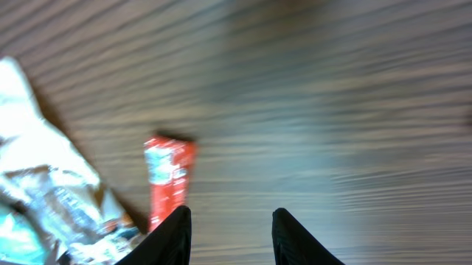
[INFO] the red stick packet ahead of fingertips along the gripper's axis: 77 mm
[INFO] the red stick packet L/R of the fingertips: left
